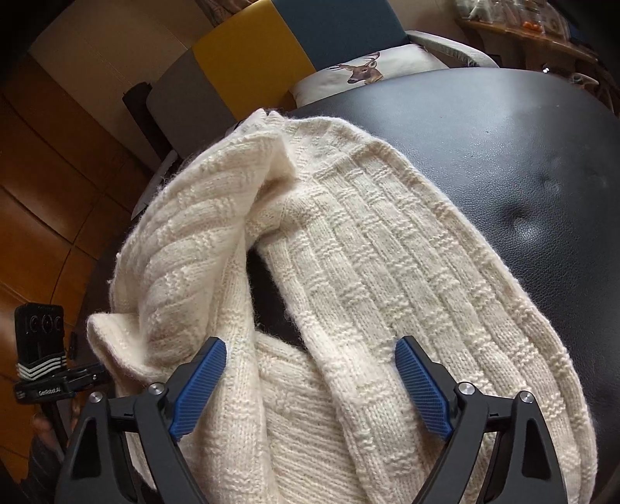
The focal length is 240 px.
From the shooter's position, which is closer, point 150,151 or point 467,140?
point 467,140

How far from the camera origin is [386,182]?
18.3cm

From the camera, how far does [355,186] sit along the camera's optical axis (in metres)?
0.193

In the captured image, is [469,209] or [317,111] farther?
[317,111]

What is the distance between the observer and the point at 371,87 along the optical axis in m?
0.305

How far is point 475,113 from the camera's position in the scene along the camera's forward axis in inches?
7.19

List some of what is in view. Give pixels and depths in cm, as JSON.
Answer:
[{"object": "cream knitted sweater", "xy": [348, 248], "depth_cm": 16.7}, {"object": "deer-print cushion", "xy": [360, 73], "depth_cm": 50.5}]

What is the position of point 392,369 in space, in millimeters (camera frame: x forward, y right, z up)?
(119, 46, -55)

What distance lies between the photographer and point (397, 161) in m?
0.186

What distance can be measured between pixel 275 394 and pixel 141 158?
1742mm

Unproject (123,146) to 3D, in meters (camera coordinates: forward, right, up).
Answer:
(1.046, -1.226, 0.823)

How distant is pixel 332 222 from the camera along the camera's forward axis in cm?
18.2

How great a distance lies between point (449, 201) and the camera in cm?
15.1

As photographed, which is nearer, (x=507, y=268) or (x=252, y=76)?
(x=507, y=268)

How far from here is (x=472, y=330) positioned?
0.360ft

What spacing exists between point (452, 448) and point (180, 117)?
4.098 ft

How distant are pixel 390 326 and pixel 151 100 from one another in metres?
1.326

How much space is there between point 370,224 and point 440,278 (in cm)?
6.5
